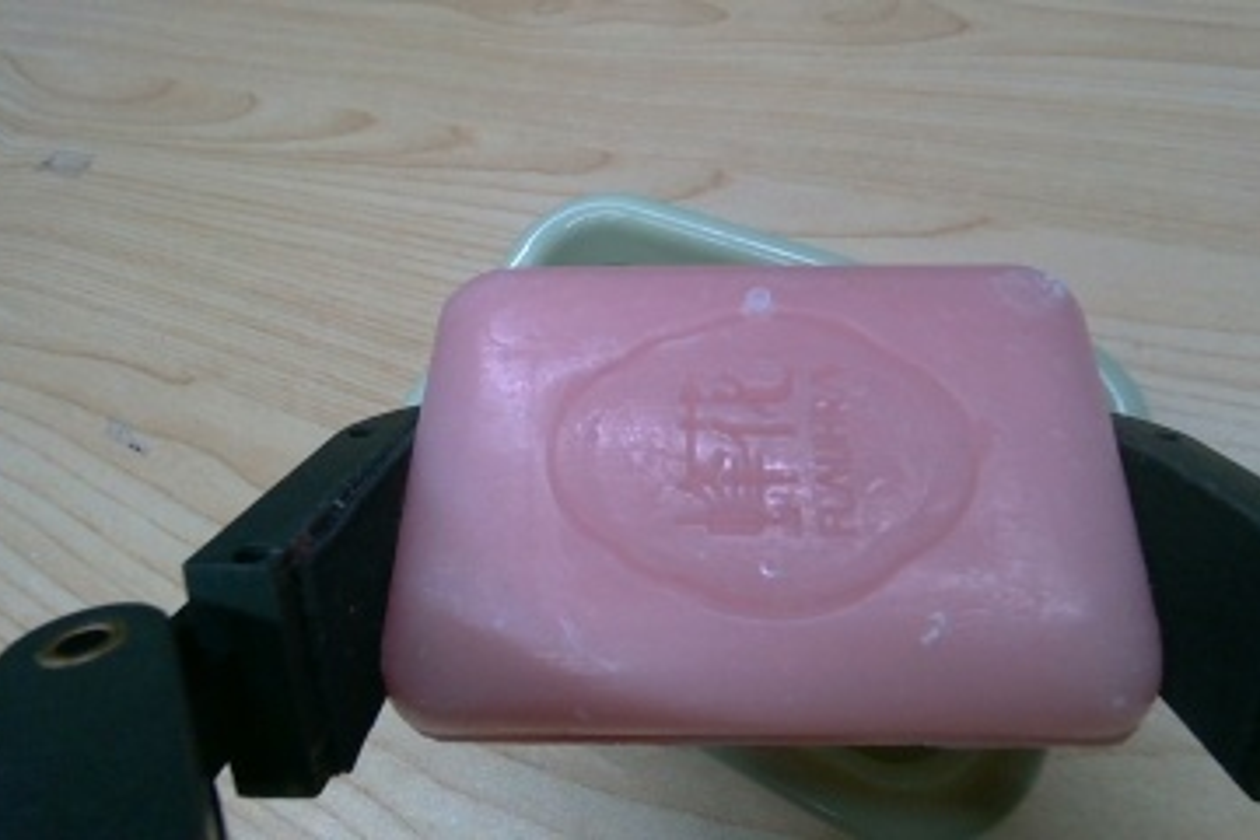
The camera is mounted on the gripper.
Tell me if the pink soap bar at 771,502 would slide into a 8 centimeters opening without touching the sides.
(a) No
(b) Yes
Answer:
b
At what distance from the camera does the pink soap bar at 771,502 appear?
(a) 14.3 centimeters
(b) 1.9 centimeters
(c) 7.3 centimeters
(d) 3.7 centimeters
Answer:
c
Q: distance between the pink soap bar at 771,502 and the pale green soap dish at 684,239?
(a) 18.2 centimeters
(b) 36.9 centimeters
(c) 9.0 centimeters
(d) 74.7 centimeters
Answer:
c
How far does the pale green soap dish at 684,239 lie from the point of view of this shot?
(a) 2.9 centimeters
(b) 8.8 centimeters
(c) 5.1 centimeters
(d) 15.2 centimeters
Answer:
d
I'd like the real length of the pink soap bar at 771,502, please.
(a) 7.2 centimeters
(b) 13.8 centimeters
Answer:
a
